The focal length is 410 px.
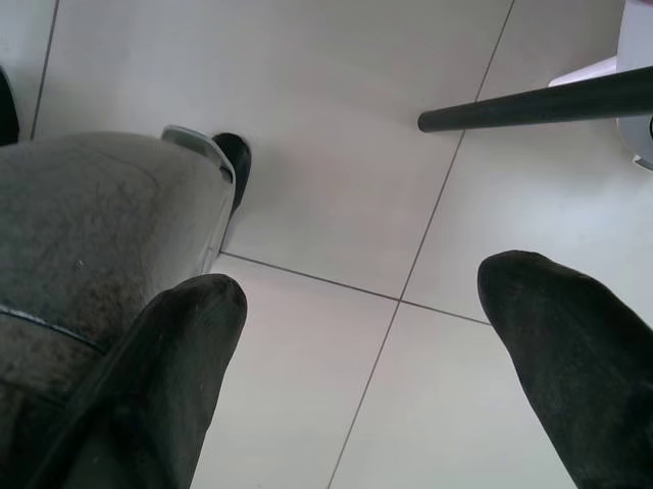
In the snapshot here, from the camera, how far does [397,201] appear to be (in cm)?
62.2

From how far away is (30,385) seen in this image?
69 mm

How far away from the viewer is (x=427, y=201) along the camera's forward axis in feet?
2.07

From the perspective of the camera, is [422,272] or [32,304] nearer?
[32,304]

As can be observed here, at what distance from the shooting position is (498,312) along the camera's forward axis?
9.6 cm

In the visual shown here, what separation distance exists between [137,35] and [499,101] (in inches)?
17.54

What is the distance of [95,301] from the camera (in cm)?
8.3

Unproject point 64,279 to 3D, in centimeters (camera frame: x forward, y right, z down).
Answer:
(8.3, -5.3, 0.9)

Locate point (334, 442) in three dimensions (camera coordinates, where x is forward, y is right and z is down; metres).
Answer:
(0.706, 0.012, 0.352)

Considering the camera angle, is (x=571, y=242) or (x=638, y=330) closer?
(x=638, y=330)

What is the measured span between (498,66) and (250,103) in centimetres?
36.4

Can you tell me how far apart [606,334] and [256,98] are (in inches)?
21.74

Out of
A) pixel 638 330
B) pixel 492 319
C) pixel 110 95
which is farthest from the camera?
pixel 110 95

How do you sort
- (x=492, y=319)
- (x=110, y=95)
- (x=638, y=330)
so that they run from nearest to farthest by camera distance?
(x=638, y=330) → (x=492, y=319) → (x=110, y=95)

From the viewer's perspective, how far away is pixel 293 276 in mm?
630

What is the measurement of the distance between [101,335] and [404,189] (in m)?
0.57

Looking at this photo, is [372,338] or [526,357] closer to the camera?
[526,357]

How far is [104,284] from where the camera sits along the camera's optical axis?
0.285ft

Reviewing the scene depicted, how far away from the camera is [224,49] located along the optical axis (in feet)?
1.78

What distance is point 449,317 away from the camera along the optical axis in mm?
698

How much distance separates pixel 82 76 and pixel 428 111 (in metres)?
0.46

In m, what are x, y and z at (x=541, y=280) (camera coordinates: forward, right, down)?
(0.080, 0.041, 0.008)

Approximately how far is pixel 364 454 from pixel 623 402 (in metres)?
0.75
